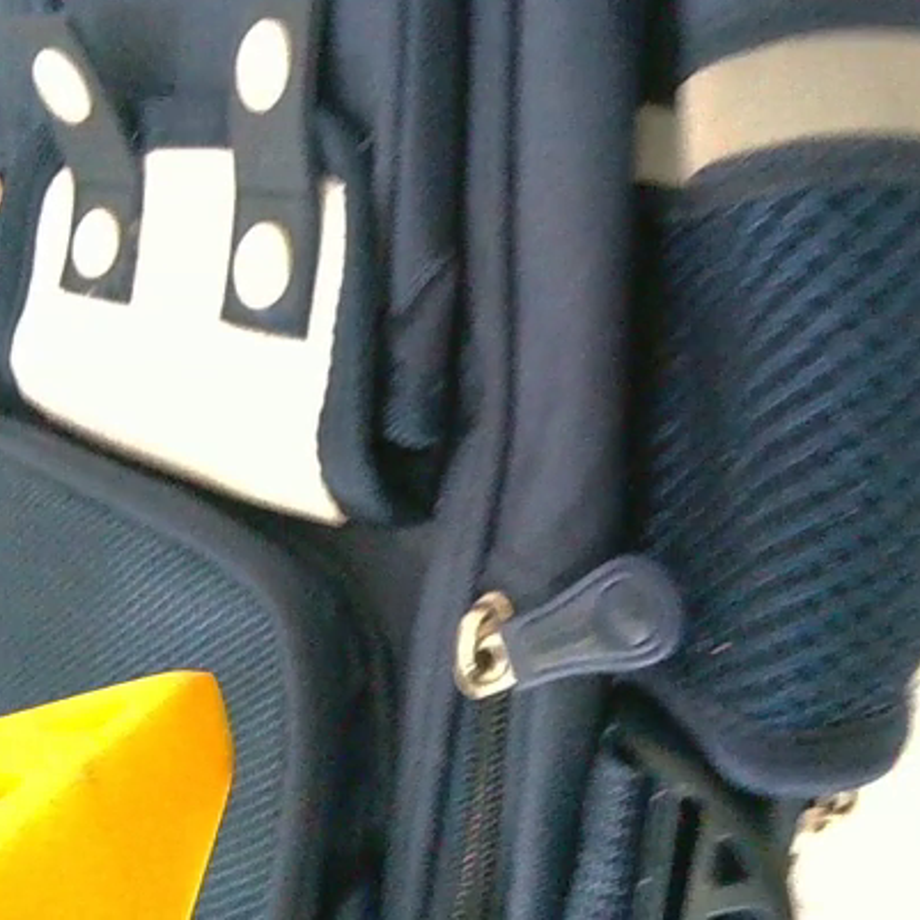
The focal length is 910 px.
Question: Of the two objects the black buckle located at 714,845 and the bag located at 409,294, which is at the greater distance from the gripper's fingertips?
(A) the black buckle
(B) the bag
Answer: B

Question: left or right: which way does the zipper located at 613,622 go to reach the bag located at 409,294?
(A) left
(B) right
Answer: A

Question: If the zipper located at 613,622 were slid to the bag located at 409,294, which way would it move in the image, down or up?
(A) up
(B) down
Answer: A

